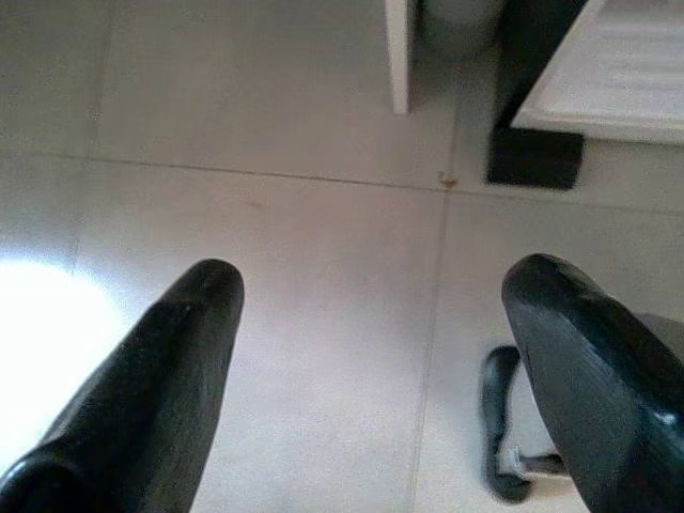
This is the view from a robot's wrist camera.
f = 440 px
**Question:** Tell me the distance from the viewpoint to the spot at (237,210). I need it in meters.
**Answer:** 0.620 m.

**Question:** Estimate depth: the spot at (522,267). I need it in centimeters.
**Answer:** 9.7 cm.

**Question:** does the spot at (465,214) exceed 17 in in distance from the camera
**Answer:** Yes.

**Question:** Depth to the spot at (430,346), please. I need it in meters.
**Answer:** 0.578 m.

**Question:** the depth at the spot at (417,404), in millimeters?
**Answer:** 574 mm.

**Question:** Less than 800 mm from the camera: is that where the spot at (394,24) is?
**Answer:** Yes.

